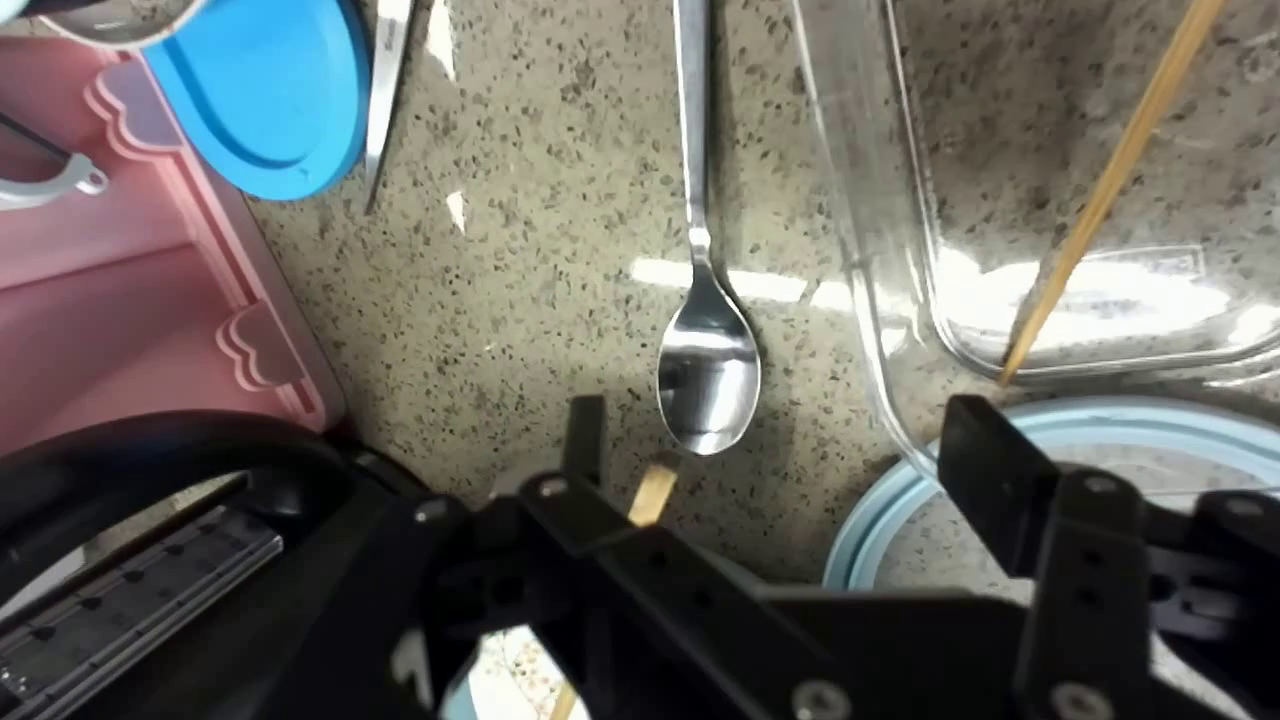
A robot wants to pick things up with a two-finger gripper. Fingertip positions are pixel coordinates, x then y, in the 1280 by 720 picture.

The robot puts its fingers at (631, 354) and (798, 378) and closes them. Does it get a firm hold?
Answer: Yes

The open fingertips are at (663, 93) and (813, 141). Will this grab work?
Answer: No

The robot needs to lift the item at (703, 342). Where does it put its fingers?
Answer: [[618, 344], [812, 357]]

